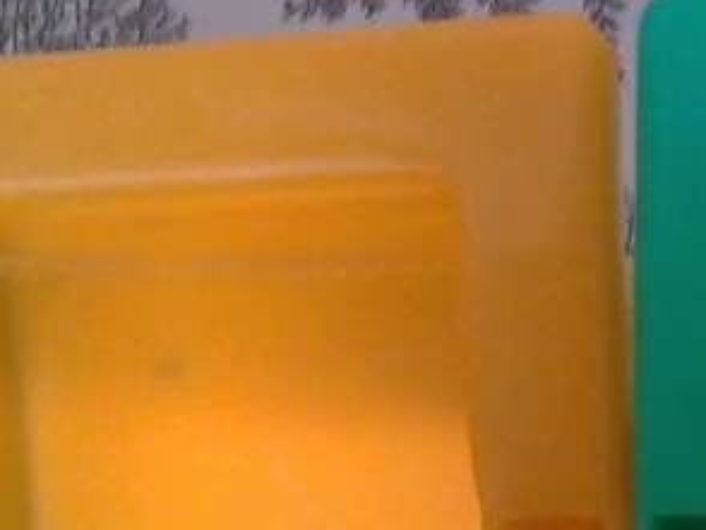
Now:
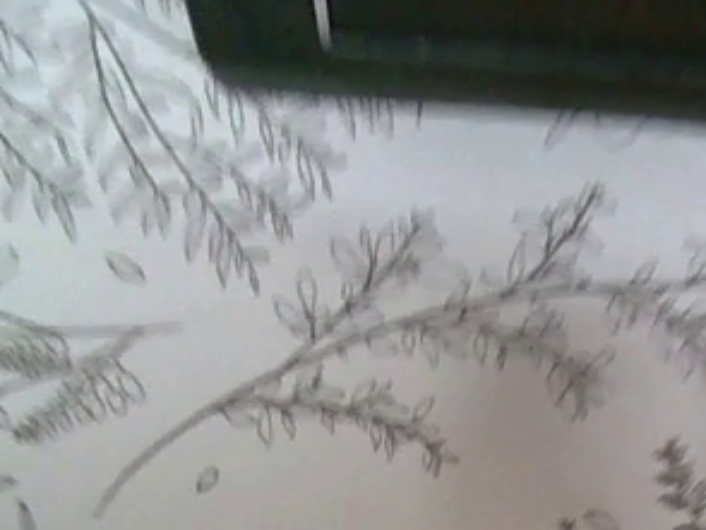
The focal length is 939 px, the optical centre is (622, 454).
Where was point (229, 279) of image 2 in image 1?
out of view
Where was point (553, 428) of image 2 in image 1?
out of view
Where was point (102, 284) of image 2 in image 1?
out of view
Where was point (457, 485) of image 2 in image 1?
out of view
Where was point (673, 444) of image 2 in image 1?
out of view
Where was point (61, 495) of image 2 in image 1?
out of view
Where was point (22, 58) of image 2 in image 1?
out of view
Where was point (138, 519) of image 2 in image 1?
out of view
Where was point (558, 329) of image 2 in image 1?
out of view
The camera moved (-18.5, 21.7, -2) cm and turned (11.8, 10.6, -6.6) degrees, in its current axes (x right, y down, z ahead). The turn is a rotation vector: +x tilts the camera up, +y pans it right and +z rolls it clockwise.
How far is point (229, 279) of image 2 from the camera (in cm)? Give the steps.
Match in image 1: out of view, so can't triangulate
Estimated depth ≈ 13.9 cm
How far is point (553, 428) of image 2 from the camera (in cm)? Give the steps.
Match in image 1: out of view, so can't triangulate
Estimated depth ≈ 14.0 cm
